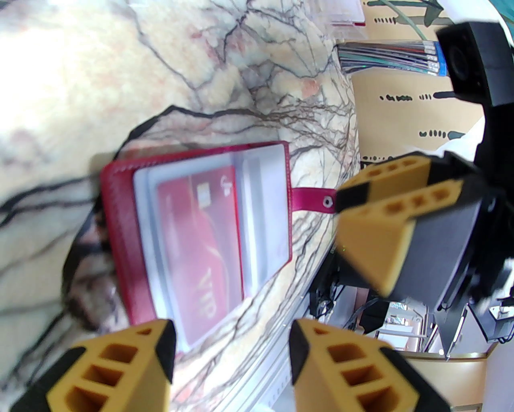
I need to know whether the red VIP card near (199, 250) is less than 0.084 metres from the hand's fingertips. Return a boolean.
true
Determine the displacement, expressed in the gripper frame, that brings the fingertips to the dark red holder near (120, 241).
left: 0.037 metres, up: 0.025 metres, forward: 0.017 metres
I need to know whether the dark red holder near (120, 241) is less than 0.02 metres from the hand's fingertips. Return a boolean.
false
